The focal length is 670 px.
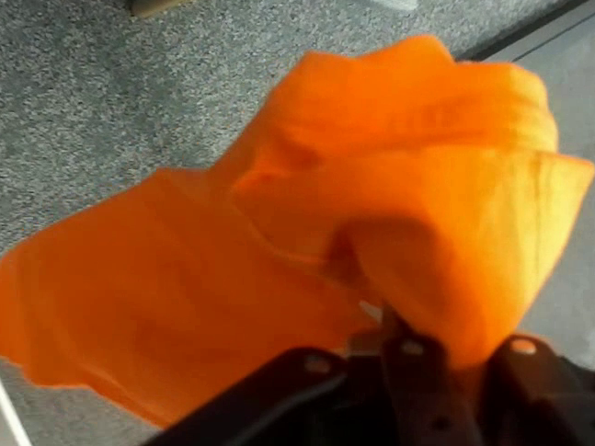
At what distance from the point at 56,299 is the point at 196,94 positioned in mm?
1208

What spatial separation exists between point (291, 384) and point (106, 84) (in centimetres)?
122.2

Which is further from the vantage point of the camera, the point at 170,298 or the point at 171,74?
the point at 171,74

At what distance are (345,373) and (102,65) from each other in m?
1.21

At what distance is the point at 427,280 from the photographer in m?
0.13

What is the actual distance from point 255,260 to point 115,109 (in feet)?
3.88

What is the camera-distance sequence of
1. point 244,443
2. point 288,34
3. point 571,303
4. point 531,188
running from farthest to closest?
1. point 571,303
2. point 288,34
3. point 531,188
4. point 244,443

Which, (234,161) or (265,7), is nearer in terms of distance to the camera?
(234,161)

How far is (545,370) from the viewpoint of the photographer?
0.395 ft

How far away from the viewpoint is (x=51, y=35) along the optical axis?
3.854 feet

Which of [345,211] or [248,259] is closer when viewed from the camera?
[345,211]

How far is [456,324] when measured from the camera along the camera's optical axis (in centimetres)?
12.7

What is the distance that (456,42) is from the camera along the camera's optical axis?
1.64m

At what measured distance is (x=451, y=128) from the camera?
0.436 ft

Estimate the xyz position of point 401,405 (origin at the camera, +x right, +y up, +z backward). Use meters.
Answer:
(0.016, -0.028, -0.102)

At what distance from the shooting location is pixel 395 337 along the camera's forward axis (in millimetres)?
132

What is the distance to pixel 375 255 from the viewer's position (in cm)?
13.4

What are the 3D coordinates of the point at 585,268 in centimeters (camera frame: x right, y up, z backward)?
(94.5, -15.2, -220.3)

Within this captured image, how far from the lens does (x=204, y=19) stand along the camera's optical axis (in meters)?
1.31

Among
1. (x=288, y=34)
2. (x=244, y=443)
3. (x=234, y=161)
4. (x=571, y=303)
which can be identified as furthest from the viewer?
(x=571, y=303)

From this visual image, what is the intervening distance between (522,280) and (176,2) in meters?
1.15

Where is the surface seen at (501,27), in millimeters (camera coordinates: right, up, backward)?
(516, 495, -1701)
